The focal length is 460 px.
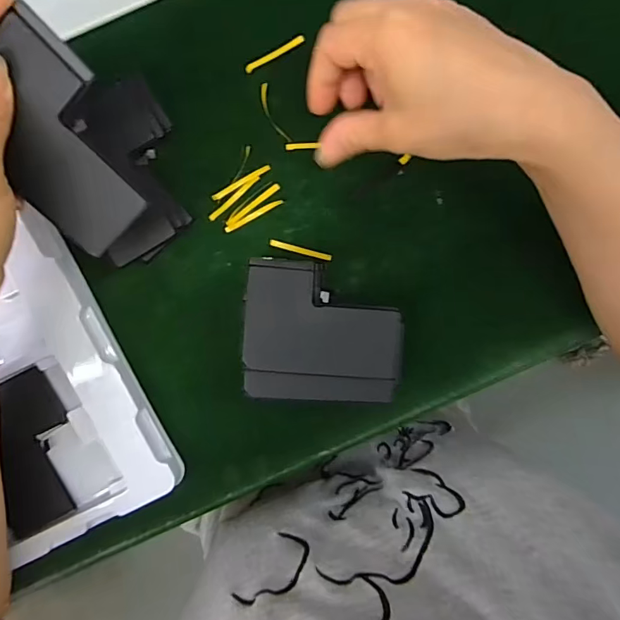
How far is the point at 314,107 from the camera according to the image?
26.4cm

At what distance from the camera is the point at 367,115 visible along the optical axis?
0.791ft

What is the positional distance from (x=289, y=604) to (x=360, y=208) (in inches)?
8.74

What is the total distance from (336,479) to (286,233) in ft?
0.55

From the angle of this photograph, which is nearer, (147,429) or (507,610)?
(507,610)

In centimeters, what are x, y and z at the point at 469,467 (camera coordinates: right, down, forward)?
(9.5, 9.3, 27.0)

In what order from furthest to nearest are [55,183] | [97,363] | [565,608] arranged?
[97,363], [55,183], [565,608]

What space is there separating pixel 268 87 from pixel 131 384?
0.20 metres

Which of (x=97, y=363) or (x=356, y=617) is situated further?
(x=97, y=363)

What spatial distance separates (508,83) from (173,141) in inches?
7.20

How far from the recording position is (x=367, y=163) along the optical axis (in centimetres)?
28.7

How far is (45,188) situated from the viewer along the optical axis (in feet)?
0.71

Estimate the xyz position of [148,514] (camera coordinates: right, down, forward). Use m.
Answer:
(-0.106, 0.135, 0.301)

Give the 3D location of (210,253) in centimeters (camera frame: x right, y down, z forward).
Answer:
(-6.2, -3.5, 28.5)

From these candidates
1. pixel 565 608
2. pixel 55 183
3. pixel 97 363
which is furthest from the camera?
pixel 97 363

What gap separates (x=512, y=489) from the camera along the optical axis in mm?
249

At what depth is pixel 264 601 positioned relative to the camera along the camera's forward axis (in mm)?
224

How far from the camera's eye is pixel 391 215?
0.949 feet

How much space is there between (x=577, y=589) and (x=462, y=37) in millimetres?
244

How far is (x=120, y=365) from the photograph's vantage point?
0.28 m

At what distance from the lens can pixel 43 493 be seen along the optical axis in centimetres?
28.6

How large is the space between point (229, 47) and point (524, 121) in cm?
17.8
